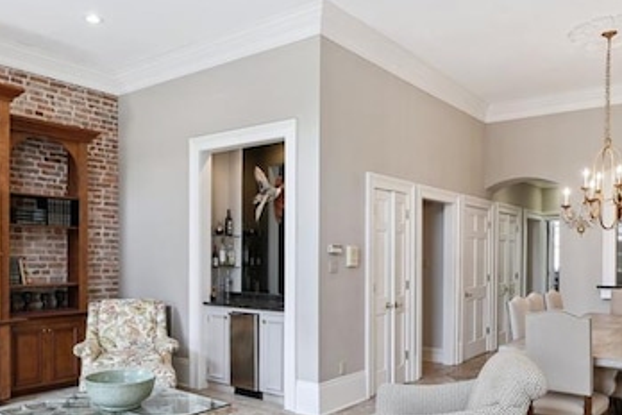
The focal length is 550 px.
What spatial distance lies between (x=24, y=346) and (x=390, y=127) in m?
4.10

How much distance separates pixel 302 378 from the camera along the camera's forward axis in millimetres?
4636

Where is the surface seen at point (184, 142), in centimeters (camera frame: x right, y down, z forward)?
(-128, -64, 581)

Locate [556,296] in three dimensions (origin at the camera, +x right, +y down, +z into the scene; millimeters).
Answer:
(2405, 875, 5285)

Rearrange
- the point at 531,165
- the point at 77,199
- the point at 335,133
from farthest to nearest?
the point at 531,165
the point at 77,199
the point at 335,133

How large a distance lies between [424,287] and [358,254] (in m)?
2.39

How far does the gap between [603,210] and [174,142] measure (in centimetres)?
512

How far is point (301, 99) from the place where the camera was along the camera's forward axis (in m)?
4.85

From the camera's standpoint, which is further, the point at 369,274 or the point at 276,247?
the point at 276,247

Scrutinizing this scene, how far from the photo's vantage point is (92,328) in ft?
17.0

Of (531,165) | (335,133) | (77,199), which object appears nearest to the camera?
(335,133)

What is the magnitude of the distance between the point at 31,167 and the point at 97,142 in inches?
30.9

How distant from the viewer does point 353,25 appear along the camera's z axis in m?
5.00

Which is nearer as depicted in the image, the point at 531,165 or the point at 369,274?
the point at 369,274

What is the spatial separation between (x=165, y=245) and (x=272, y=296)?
1390mm

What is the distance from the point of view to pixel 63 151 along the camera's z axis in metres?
6.10

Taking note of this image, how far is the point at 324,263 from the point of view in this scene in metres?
4.70

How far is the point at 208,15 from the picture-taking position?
16.2 ft

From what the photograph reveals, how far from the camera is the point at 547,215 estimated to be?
9.86 metres

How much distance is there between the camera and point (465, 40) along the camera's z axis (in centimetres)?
538

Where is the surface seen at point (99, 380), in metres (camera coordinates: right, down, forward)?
(-1.18, 0.97, 3.04)

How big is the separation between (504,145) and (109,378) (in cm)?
600

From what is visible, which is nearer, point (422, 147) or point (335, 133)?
point (335, 133)
